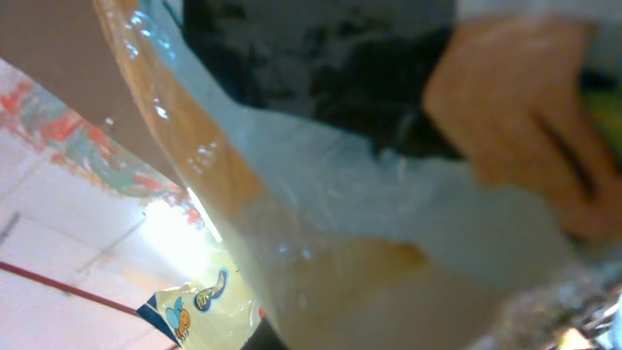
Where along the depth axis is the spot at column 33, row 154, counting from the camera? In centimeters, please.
236.2

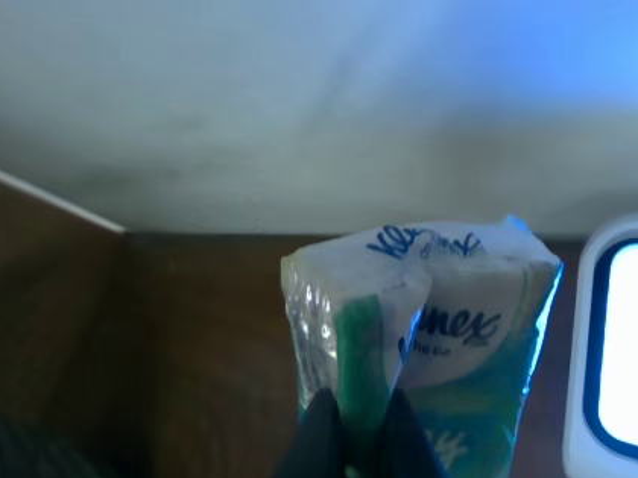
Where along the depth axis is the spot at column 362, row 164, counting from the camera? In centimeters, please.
33.2

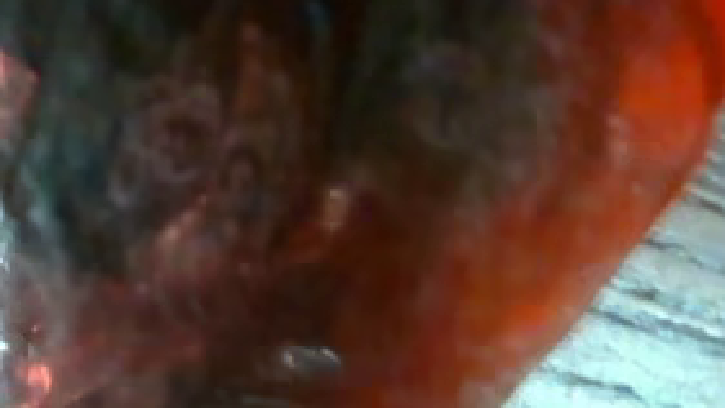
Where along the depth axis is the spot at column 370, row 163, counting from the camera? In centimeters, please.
6.9

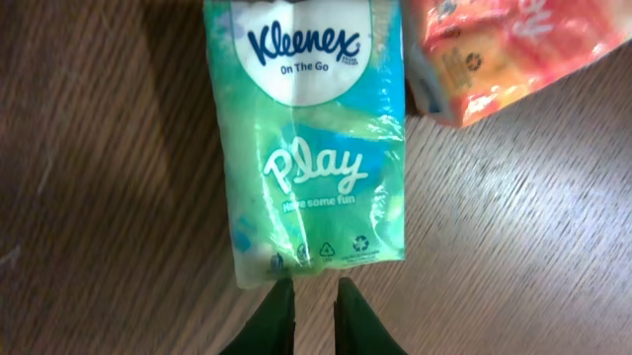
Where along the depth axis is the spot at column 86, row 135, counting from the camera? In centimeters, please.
10.2

